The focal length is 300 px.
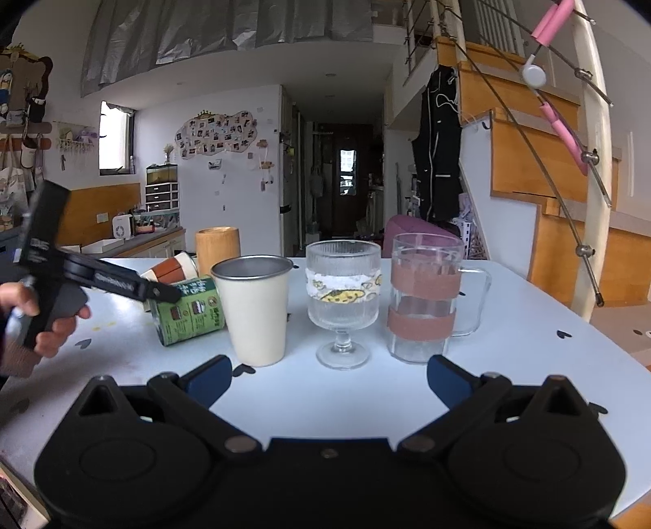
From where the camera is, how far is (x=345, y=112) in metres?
3.708

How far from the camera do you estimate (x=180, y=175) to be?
278.9cm

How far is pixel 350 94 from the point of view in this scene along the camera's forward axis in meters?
2.884

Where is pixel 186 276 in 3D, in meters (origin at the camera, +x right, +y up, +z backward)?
(-0.226, 0.009, -0.433)

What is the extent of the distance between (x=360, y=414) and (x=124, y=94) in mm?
3223

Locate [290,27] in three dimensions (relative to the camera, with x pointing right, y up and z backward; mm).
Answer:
(-282, 1720, -1486)

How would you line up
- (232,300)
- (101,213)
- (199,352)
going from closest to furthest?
(232,300)
(199,352)
(101,213)

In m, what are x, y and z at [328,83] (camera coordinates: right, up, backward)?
(-0.036, 1.955, -2.506)

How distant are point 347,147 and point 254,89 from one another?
2201 millimetres

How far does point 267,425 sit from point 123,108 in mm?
3639

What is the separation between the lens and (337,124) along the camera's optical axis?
14.269 feet

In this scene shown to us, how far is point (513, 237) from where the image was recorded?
0.640m

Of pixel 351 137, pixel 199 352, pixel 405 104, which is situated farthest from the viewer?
pixel 351 137

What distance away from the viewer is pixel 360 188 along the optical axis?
461.4 cm

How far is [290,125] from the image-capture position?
3.084 m

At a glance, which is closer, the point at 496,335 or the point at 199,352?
the point at 199,352

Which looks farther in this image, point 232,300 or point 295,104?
point 295,104

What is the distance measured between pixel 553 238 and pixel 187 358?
69.5 cm

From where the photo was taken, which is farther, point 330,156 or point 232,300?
point 330,156

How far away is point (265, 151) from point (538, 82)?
2.729 meters

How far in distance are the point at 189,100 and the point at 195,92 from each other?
0.208 m

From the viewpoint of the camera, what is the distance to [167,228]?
272.4 centimetres

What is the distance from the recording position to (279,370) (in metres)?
0.295
